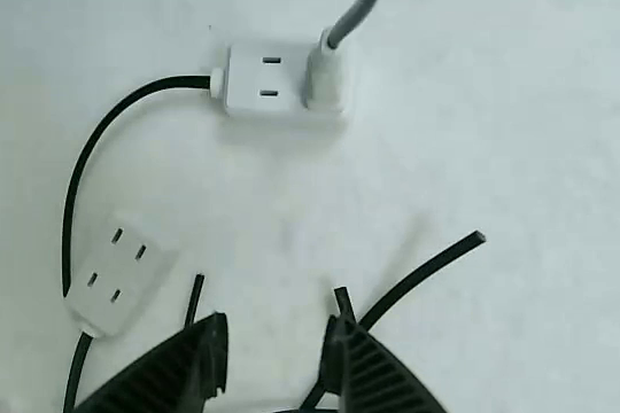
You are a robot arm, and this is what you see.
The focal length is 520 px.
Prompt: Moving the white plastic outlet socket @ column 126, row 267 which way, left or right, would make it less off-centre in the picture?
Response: right

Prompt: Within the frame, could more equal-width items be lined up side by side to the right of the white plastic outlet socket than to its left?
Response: yes

